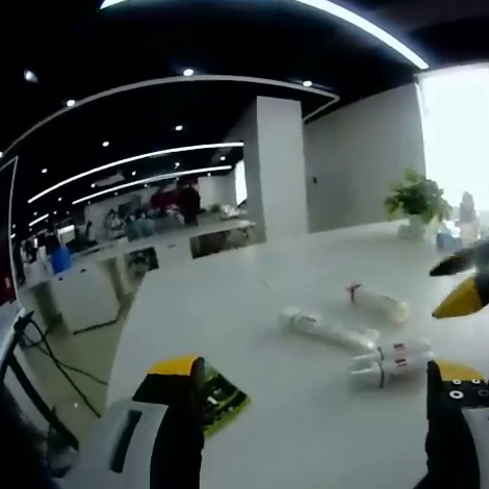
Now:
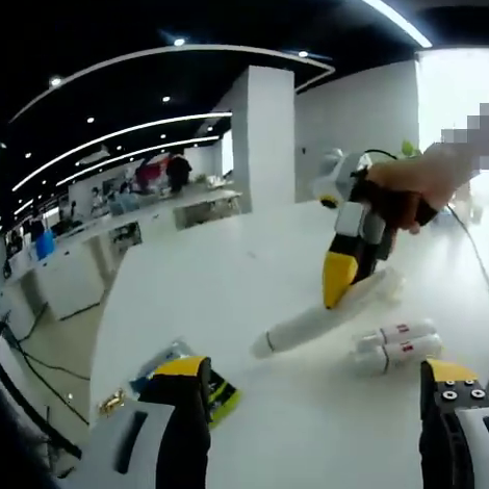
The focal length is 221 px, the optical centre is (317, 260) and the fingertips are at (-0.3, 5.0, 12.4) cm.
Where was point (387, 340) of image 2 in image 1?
[384, 357]
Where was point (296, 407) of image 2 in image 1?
[298, 413]
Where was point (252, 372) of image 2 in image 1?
[261, 384]
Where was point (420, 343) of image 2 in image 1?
[414, 360]
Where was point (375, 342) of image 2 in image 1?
[372, 359]
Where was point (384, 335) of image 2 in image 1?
[381, 353]
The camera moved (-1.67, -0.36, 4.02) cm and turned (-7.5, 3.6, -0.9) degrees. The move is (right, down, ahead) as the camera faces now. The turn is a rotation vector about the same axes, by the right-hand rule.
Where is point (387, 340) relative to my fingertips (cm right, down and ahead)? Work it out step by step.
In image 1: (384, 357)
Lens distortion: significant, but it mostly cancels in the depth
Without the rotation = (384, 357) rotated by (7.5, -3.6, 0.9) degrees = (365, 324)
Parallax in x = 365 − 387 = -22 px
Pixels from centre = 365 − 317 = 48 px
Depth = (focal length × move right − pixels from centre × move ahead) / parallax = (221 × (-1.67) − 48 × 4.02) / (-22) = (-369.07 − 192.96) / (-22) = -562.03 / (-22) = 25.5 cm
Right of the camera ≈ 8.8 cm
Down from the camera ≈ 10.0 cm
From the fingertips = (right, down, depth) − fingertips = (8.8, 10.0, 25.5) − (-0.3, 5.0, 12.4) = (9.1, 5.0, 13.1) cm
Is that point where the fingertips would close? no
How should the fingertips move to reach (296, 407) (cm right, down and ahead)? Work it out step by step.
In image 1: (298, 413)
Lens distortion: too large to triangulate
Estimated depth ≈ 20.0 cm
Right of the camera ≈ -2.3 cm
Down from the camera ≈ 15.8 cm
From the fingertips = (right, down, depth) − fingertips = (-2.3, 15.8, 20.0) − (-0.3, 5.0, 12.4) = (-2.0, 10.8, 7.6) cm
Is that point where the fingertips would close? no
